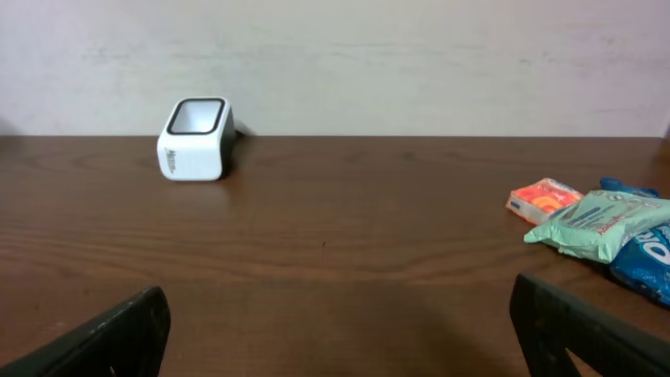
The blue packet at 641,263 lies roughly 35 centimeters from the fingertips.
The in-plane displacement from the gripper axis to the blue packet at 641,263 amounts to 27 centimeters right and 12 centimeters down.
